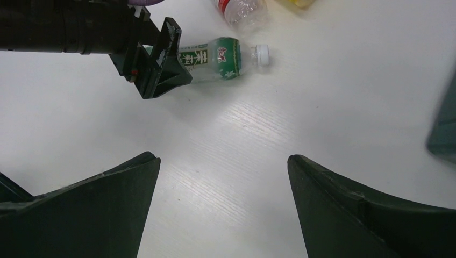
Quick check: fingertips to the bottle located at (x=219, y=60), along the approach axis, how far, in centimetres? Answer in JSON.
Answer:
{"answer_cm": 21.5}
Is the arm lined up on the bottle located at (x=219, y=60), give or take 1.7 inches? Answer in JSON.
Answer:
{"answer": false}
